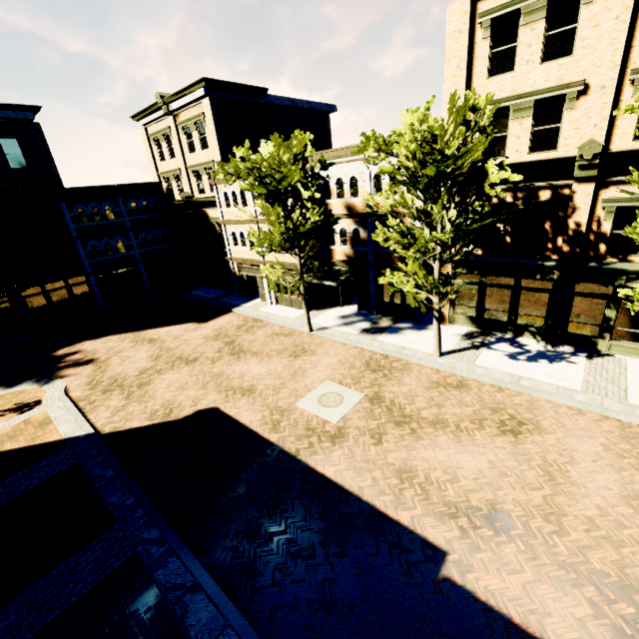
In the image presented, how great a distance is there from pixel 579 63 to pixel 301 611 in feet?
60.6

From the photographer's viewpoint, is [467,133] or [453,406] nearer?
[467,133]

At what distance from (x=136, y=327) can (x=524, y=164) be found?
973 inches

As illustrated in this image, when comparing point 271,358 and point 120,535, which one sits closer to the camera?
point 120,535

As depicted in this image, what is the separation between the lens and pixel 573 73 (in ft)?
37.6

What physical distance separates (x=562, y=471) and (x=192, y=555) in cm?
1014

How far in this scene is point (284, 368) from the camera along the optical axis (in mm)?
15695

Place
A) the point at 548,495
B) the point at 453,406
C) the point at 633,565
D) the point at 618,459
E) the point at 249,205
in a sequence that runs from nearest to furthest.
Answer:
1. the point at 633,565
2. the point at 548,495
3. the point at 618,459
4. the point at 453,406
5. the point at 249,205

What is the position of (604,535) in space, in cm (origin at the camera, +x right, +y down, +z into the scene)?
(660, 501, 740)

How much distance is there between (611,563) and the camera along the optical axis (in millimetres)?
6883

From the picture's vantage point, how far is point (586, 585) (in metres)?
6.58

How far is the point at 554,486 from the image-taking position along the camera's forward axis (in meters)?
8.62

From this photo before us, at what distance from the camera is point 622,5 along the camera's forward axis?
1013 cm

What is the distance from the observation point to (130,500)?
31.0 feet

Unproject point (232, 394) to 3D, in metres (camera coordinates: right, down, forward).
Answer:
(-3.86, 3.33, 14.12)

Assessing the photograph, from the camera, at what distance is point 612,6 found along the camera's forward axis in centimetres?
1027

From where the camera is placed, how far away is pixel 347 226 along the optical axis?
19.3 m

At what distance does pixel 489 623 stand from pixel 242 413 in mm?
9467

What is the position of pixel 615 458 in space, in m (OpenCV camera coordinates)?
(8.53, 4.02, 9.21)

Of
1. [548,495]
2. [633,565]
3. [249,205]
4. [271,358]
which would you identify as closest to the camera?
[633,565]

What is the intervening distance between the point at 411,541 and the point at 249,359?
11.4 meters

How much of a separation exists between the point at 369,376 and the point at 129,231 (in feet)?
82.6

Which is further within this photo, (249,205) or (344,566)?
(249,205)
